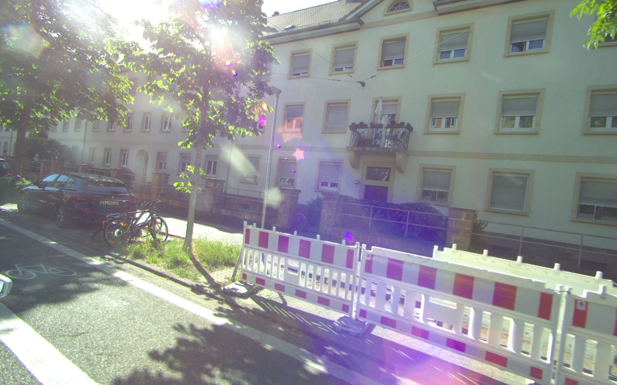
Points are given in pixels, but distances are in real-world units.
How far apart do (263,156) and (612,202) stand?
1565 cm

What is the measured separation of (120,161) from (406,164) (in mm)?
24329

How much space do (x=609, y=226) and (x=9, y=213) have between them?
19.3 m

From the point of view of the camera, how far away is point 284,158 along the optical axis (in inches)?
710

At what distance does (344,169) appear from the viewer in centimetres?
1610

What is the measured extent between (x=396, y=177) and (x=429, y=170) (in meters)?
1.46

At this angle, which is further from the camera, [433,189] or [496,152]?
[433,189]

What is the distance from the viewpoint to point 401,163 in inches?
551

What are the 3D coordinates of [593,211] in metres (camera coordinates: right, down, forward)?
(10.01, 0.35, 11.20)

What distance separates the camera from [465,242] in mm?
7644

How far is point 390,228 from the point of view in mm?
9232

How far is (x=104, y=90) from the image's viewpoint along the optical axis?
1249cm

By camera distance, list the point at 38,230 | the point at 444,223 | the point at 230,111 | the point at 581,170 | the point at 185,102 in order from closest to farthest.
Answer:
1. the point at 230,111
2. the point at 185,102
3. the point at 38,230
4. the point at 444,223
5. the point at 581,170

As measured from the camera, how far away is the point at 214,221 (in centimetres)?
1201

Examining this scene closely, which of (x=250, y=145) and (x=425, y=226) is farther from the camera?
(x=250, y=145)

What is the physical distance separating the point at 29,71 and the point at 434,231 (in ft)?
50.7

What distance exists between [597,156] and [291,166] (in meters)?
13.1

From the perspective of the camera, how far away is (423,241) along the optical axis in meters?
8.34

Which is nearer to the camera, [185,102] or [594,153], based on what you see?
[185,102]

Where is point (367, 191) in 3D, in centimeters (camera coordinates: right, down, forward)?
(283, -44, 1558)

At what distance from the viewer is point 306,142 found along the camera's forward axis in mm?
17360

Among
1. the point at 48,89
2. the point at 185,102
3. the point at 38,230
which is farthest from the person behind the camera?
the point at 48,89

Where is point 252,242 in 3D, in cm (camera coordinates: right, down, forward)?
(-96, 66, 531)
